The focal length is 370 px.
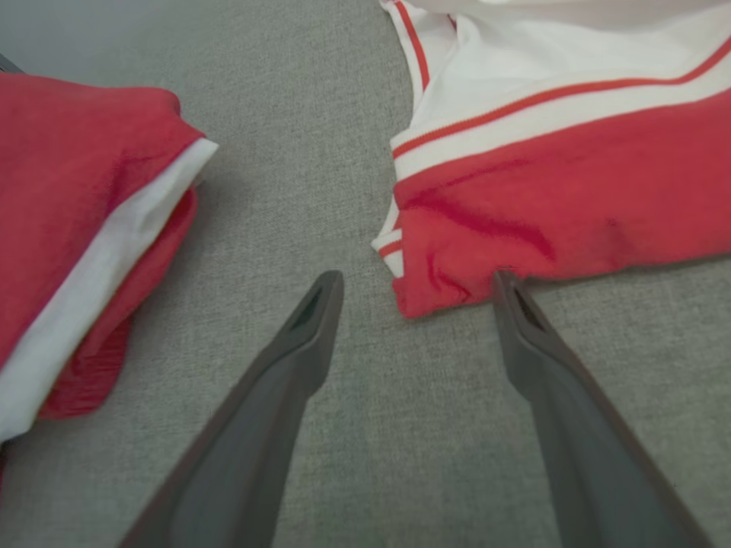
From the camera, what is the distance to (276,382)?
7.3 centimetres

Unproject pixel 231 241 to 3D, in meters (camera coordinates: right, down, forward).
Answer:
(-0.055, -0.013, 0.159)

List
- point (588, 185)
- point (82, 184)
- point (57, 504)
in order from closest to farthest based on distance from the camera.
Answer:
point (588, 185)
point (82, 184)
point (57, 504)

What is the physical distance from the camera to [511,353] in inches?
3.27

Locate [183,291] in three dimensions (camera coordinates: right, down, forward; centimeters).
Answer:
(-7.3, 0.7, 15.9)

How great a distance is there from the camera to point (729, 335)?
0.088 m

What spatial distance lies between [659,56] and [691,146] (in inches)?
1.53

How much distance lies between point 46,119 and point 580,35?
17.5cm

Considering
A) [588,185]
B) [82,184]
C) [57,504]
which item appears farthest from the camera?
[57,504]

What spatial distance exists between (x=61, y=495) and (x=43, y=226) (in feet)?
0.346

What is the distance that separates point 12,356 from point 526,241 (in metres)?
0.156

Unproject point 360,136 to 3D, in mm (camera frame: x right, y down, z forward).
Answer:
(-2, -57, 154)

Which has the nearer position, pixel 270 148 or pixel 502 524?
pixel 502 524

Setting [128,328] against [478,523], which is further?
[128,328]

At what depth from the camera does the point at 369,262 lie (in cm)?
13.3

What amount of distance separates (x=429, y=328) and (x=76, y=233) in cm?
11.3

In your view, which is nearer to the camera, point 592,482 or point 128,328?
point 592,482

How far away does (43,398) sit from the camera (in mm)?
126

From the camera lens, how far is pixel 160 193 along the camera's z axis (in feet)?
0.436

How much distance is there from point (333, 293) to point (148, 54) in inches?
11.10

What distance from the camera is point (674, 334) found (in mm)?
93

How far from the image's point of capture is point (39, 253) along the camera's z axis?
0.118 m

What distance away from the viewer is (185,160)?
0.134 m
